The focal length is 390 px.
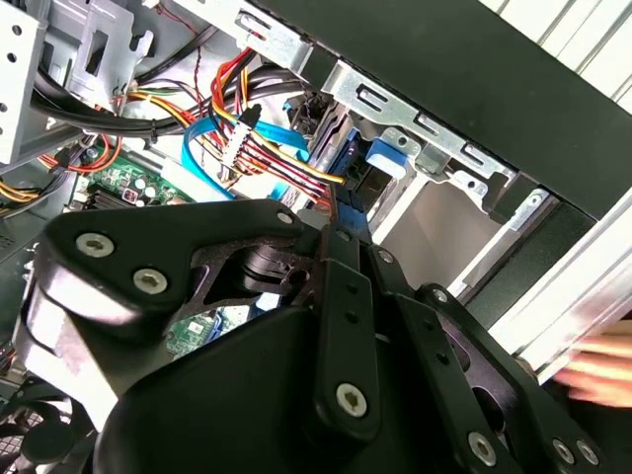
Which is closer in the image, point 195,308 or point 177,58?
point 195,308

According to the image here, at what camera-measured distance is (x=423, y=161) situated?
0.170m

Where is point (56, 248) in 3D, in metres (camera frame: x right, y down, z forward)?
(-0.044, 0.002, 0.067)

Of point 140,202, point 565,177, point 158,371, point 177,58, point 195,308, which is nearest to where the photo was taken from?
point 158,371

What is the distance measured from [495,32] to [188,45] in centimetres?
23.1

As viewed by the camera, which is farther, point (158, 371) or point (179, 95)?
point (179, 95)

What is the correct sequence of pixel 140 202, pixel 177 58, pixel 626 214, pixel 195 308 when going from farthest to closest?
pixel 626 214 → pixel 140 202 → pixel 177 58 → pixel 195 308

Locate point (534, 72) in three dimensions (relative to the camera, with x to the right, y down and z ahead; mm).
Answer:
(76, -56, 133)

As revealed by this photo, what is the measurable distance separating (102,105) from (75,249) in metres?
0.226

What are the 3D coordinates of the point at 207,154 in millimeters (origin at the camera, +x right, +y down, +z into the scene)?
(-86, -65, 315)

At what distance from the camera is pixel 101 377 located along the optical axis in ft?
0.210

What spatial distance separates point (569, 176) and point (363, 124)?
83 millimetres

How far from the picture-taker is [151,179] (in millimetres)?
322

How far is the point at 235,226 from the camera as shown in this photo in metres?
0.099

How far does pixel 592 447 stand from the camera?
0.084 meters

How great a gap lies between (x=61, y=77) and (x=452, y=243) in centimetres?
30.7

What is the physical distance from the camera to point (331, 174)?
174 millimetres

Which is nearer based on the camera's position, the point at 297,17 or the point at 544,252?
the point at 297,17

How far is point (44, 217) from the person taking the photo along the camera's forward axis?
0.351m

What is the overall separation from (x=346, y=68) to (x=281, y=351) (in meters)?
0.103

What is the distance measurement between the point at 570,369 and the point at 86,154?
0.484 meters

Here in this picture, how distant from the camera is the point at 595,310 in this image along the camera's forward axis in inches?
15.69

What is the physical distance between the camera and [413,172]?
17.4cm
